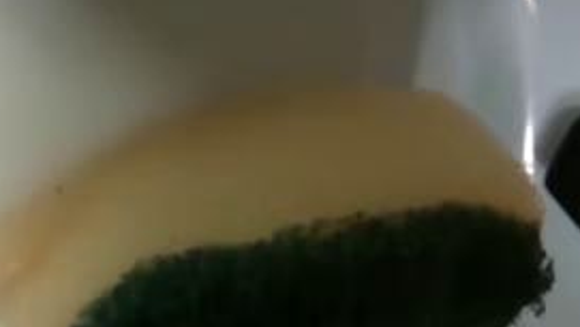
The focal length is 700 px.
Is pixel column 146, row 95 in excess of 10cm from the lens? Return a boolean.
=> false
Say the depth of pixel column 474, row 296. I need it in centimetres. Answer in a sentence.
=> Pixel column 474, row 296 is at a depth of 7cm.
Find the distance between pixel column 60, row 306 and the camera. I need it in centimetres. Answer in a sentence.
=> Relative to the camera, pixel column 60, row 306 sits at a depth of 7cm.
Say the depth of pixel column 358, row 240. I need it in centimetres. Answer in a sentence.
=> Along the camera's viewing axis, pixel column 358, row 240 is 7cm out.
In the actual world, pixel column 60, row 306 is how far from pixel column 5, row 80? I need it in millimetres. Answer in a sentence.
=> Measured in 3D, the distance from pixel column 60, row 306 to pixel column 5, row 80 is 23mm.
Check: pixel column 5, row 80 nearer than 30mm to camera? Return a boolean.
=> false
